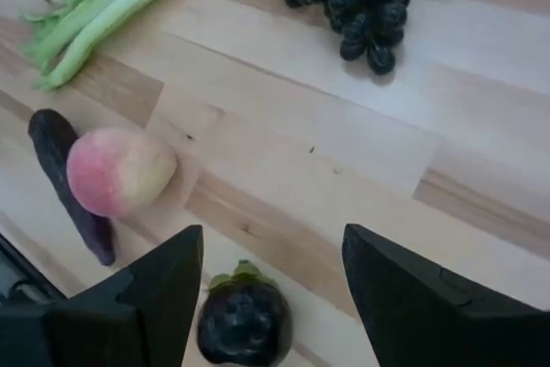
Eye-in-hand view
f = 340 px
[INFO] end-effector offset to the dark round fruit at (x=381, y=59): 7.9cm right, then 5.2cm up, then 14.0cm forward
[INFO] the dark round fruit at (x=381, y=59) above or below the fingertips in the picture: above
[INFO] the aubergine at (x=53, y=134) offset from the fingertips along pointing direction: 21.6cm
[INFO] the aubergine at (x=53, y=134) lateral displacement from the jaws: 19.1cm left
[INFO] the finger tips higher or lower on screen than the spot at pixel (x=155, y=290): higher
